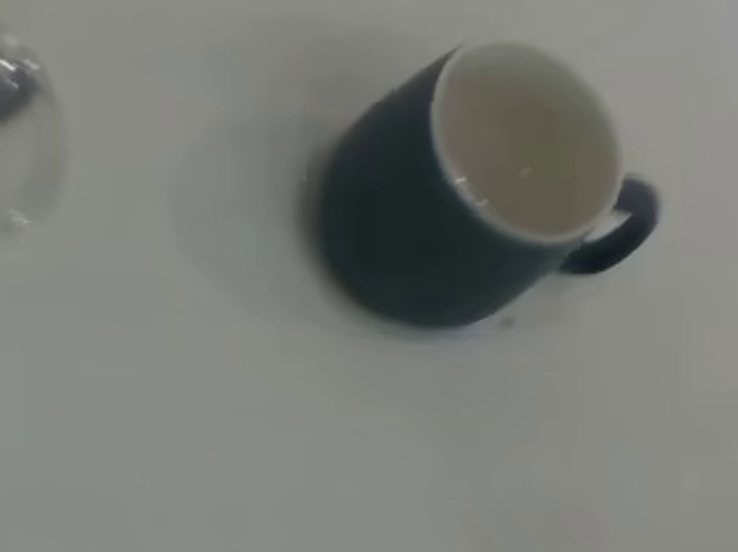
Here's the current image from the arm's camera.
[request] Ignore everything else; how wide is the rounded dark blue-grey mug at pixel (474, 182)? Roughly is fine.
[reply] I'd put it at 116 mm.
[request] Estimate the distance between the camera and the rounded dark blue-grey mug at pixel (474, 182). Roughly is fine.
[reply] 497 mm or so.
